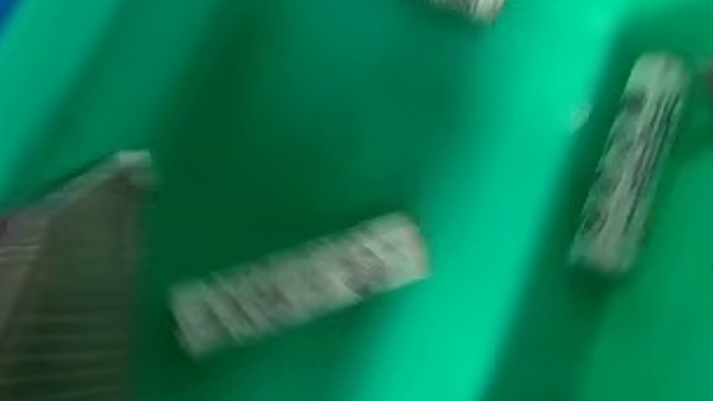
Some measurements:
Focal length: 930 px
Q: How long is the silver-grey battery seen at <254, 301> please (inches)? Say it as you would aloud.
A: Two inches
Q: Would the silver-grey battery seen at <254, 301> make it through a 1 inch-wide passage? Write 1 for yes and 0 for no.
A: 1
